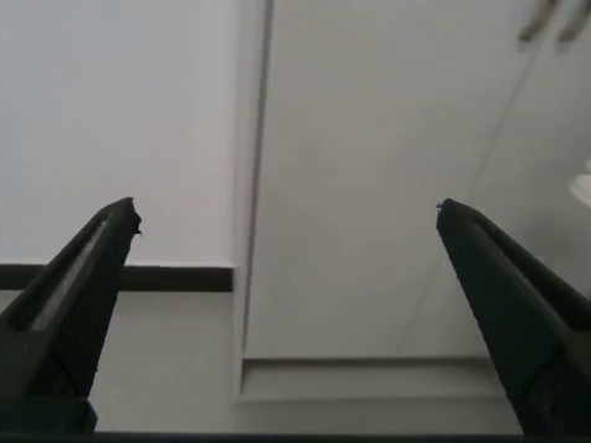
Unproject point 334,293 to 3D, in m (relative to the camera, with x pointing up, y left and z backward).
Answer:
(-0.107, -0.054, -0.600)

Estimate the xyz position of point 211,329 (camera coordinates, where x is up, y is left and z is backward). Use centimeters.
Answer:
(-23.3, 18.6, -85.0)

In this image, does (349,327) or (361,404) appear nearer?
(349,327)

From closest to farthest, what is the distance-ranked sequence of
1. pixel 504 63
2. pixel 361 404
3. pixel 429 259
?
pixel 504 63 < pixel 429 259 < pixel 361 404

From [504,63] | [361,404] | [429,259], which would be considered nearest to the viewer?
[504,63]

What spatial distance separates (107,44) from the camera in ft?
2.00

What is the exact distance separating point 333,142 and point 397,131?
0.07 metres

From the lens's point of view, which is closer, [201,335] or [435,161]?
[435,161]

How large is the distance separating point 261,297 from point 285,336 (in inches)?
4.21

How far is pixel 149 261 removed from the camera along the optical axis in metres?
0.87

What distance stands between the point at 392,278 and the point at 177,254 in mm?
486

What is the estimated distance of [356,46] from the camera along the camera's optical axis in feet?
1.27

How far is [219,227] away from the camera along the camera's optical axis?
2.777 feet

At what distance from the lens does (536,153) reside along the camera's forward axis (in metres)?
0.50

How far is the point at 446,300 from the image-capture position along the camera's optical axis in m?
0.65

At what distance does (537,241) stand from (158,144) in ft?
2.06

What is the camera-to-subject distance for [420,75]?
418mm

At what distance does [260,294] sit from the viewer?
57.4cm

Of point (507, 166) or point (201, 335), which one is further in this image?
point (201, 335)

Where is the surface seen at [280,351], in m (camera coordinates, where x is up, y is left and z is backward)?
(-0.219, 0.029, -0.670)

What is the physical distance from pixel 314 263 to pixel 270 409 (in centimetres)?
36.3

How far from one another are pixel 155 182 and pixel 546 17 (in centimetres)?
63.4

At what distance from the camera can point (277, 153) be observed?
440 mm
